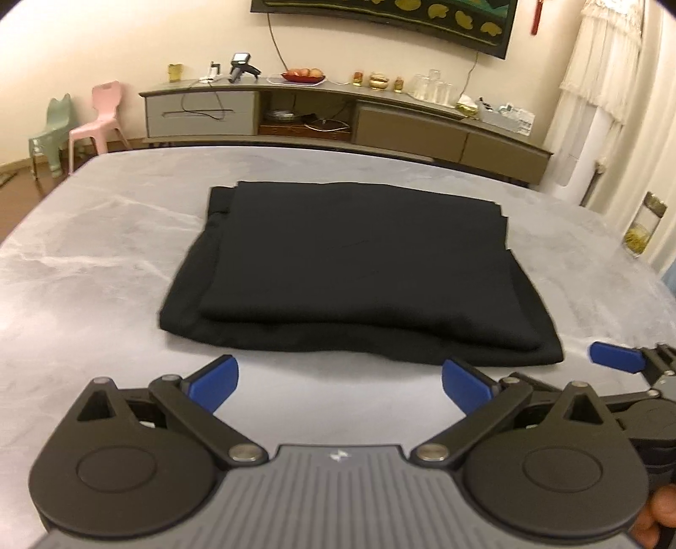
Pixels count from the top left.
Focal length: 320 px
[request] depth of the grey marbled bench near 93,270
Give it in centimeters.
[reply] 24
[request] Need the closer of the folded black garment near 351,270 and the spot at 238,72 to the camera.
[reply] folded black garment near 351,270
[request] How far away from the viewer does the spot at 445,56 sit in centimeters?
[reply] 143
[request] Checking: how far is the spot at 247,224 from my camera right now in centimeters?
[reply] 27
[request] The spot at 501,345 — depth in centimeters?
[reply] 23
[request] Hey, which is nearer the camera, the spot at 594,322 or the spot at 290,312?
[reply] spot at 290,312
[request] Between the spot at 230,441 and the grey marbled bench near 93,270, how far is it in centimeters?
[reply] 28
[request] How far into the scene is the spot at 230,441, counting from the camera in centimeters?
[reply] 6
